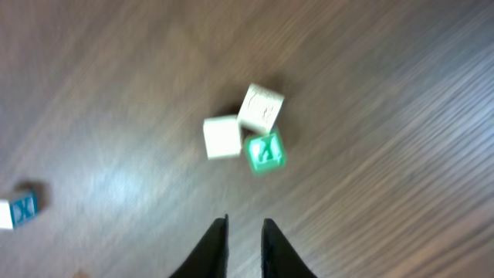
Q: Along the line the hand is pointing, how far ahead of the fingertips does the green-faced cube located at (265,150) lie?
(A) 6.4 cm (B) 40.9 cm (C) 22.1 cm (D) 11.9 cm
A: D
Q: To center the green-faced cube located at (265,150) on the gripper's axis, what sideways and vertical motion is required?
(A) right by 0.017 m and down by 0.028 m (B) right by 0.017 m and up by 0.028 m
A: A
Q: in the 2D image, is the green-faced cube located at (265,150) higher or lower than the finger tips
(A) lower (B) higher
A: B
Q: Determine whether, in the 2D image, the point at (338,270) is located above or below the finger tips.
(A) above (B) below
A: B
